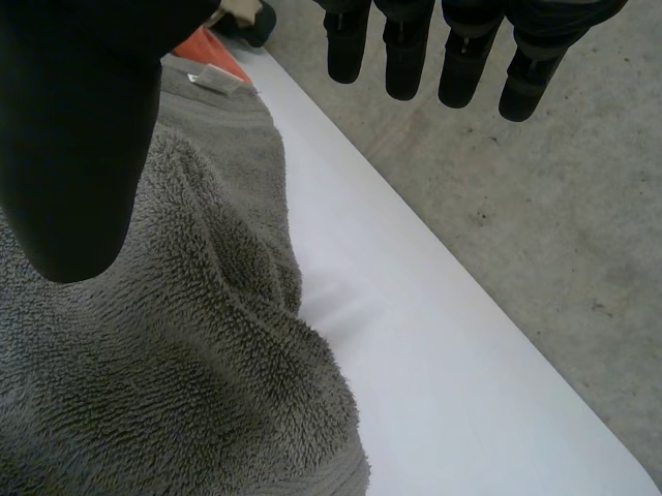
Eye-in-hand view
Looking at the spot at pixel [602, 90] and the spot at pixel [185, 63], the camera sits closer to the spot at pixel [185, 63].
In this photo, of the spot at pixel [342, 128] and the spot at pixel [602, 376], the one closer to the camera is the spot at pixel [602, 376].
In the comparison between the spot at pixel [307, 269] and the spot at pixel [316, 89], the closer to the camera is the spot at pixel [307, 269].
A straight line from the spot at pixel [307, 269] to the spot at pixel [274, 113] would be 30.7 cm long.
Looking through the camera, the spot at pixel [274, 113] is about 57.3 cm away.
